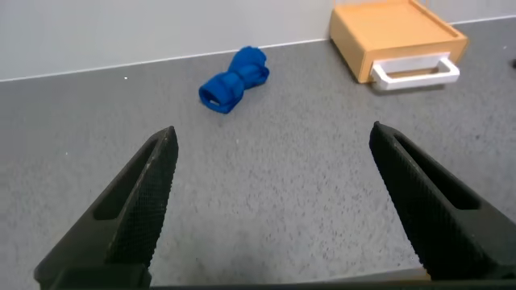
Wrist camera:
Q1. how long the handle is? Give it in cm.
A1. Around 15.2 centimetres

